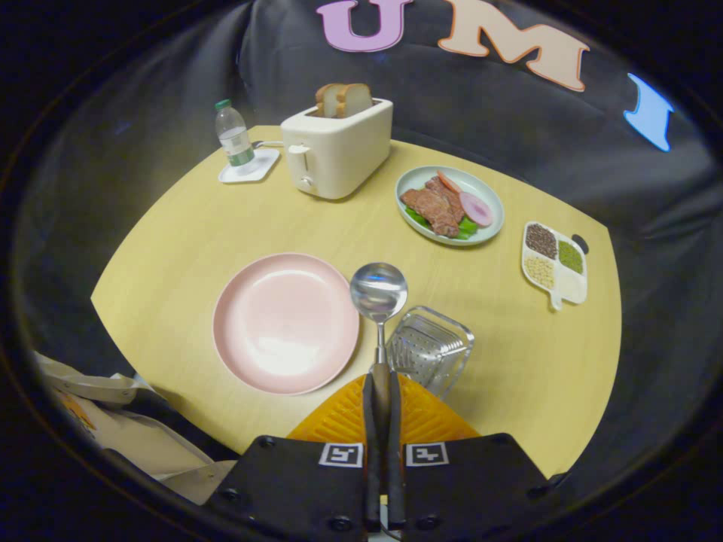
Give the pixel coordinates of a spoon.
(378,300)
